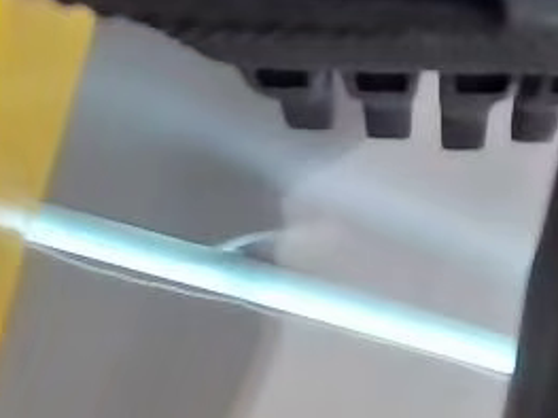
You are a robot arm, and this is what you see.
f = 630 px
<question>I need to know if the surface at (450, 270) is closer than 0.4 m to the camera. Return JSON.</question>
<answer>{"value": false}</answer>
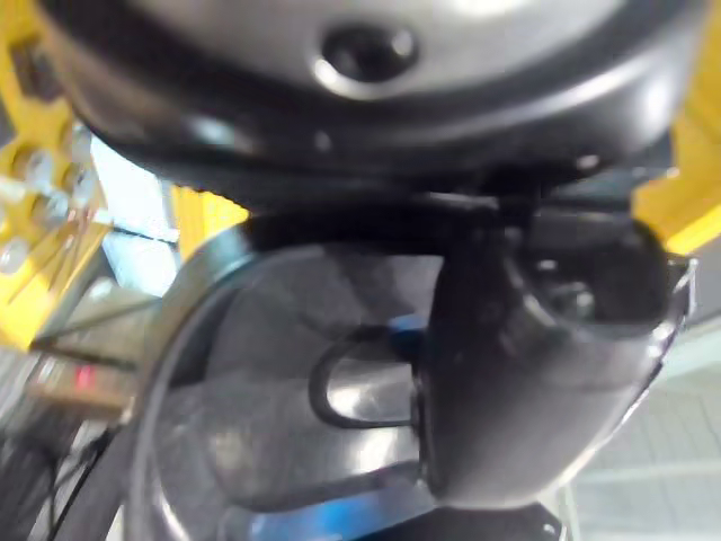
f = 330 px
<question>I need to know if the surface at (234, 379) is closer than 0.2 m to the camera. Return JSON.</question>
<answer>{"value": true}</answer>
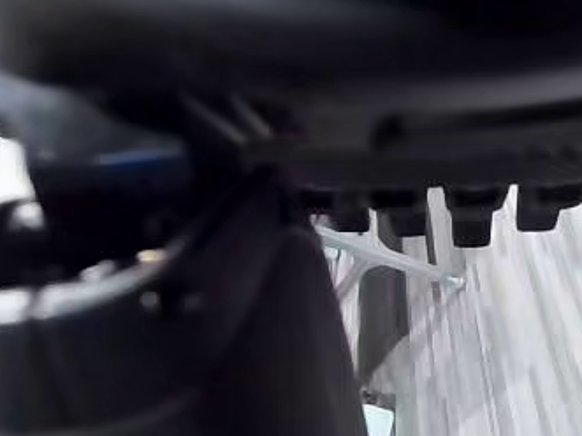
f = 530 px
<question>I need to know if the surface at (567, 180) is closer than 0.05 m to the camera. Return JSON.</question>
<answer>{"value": false}</answer>
